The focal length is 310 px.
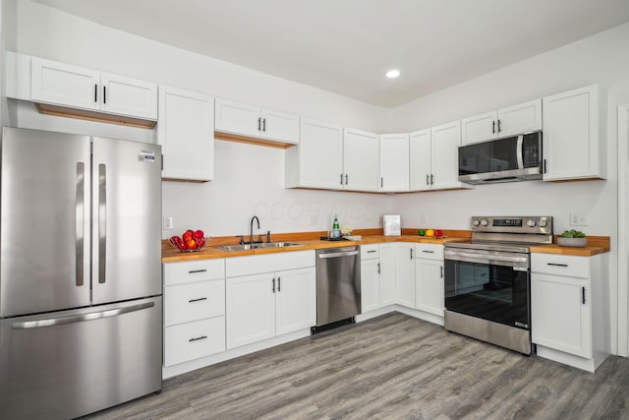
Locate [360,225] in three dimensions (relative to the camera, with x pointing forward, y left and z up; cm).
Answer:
(452, -67, -23)

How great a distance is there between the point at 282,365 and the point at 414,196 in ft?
9.77

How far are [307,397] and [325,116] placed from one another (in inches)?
128

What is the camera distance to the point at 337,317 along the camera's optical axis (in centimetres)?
338

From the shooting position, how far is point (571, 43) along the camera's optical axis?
2982mm

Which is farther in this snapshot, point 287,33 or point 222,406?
point 287,33

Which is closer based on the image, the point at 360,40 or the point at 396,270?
the point at 360,40

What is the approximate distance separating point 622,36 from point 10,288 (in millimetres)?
4952

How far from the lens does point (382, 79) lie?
376 centimetres

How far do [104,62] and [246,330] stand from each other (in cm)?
264

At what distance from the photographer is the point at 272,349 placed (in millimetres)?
2941

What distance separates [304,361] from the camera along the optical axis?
268 cm

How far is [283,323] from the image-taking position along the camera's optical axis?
299cm

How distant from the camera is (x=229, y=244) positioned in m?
3.28

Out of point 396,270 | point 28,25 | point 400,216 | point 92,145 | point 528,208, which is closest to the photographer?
point 92,145

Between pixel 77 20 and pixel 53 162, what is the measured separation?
147 cm

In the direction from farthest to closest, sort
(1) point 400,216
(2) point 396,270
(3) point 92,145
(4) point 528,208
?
(1) point 400,216 > (2) point 396,270 > (4) point 528,208 > (3) point 92,145

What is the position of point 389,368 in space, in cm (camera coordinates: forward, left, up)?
(255, -62, -131)

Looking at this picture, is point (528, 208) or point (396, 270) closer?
point (528, 208)

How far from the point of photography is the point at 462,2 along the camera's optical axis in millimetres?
2377

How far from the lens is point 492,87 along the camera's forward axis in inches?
141

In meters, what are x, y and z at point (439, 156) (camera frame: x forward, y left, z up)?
(3.80, -1.54, 0.65)

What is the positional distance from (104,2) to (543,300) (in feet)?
14.1
